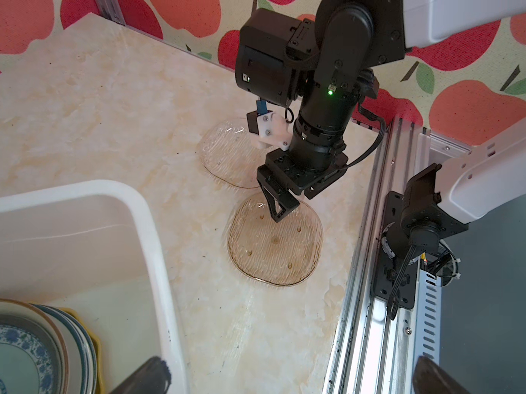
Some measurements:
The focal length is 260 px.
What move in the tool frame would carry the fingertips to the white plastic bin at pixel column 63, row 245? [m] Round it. 0.22 metres to the left, 0.04 metres down and 0.15 metres forward
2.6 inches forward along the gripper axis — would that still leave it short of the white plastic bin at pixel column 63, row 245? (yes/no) yes
